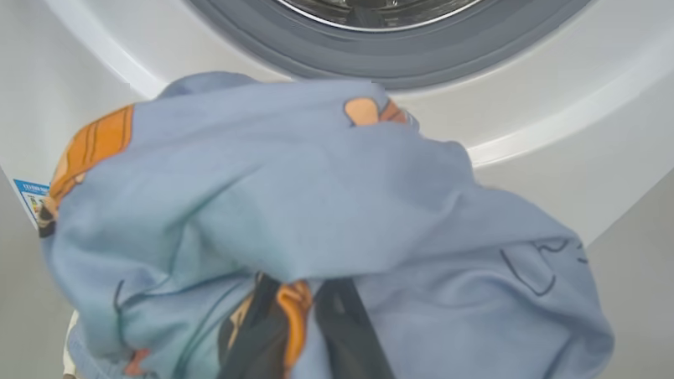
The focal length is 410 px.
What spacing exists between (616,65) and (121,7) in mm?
337

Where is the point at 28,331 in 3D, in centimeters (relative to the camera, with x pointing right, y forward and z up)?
(-31.4, 40.1, -14.5)

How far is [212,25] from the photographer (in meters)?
0.278

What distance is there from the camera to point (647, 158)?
33.2 centimetres

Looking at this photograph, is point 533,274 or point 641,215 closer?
point 533,274

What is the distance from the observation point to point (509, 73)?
11.83 inches

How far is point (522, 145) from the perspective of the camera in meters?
0.328

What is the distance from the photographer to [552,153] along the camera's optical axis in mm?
332

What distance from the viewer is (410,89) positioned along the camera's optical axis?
31.6cm

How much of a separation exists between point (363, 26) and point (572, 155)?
192 mm

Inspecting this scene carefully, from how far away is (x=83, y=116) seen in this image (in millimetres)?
312

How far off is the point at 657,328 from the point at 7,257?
0.848 meters

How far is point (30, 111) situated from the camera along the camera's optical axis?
0.309 meters

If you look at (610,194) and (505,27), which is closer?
(505,27)

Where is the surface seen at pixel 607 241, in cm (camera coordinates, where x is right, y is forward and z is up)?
(44.4, 69.5, -8.6)

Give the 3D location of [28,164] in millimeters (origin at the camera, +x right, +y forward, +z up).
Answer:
(-274, 352, 22)

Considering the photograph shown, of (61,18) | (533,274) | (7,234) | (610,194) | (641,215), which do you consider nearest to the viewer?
(533,274)

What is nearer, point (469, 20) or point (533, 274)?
point (533, 274)

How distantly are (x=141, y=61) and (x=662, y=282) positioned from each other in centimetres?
78.8

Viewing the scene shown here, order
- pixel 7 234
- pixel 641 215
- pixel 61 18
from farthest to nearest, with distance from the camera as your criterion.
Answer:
1. pixel 641 215
2. pixel 7 234
3. pixel 61 18

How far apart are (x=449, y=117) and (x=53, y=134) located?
1.053 ft

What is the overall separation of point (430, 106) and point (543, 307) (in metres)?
0.240

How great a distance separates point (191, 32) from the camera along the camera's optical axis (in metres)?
0.281
